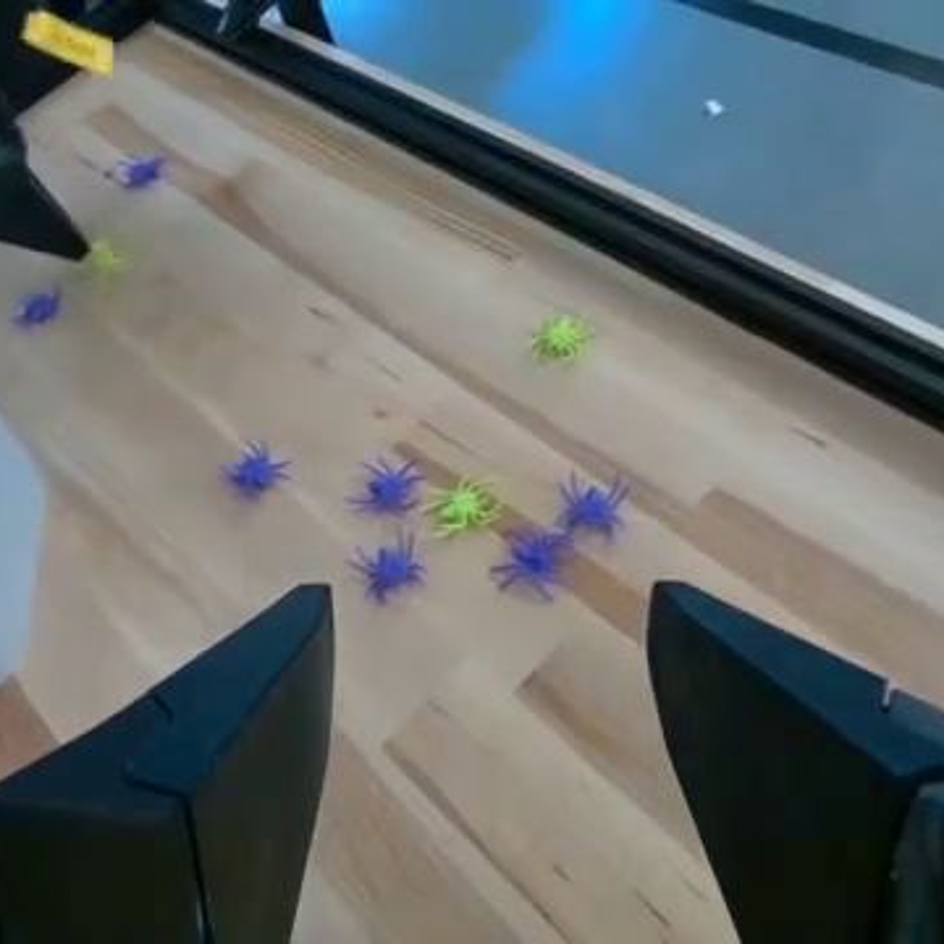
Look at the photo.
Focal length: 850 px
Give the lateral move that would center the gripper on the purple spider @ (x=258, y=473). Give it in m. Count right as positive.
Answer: -0.085
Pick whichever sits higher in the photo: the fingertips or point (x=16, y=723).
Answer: the fingertips
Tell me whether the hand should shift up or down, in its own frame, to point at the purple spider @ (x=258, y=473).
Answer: down
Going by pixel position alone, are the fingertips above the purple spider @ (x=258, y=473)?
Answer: no
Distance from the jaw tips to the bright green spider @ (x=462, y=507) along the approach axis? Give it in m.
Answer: 0.226
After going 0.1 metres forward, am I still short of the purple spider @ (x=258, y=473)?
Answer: yes
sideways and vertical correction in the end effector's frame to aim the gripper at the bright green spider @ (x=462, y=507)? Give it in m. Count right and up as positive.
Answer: (0.005, -0.081)
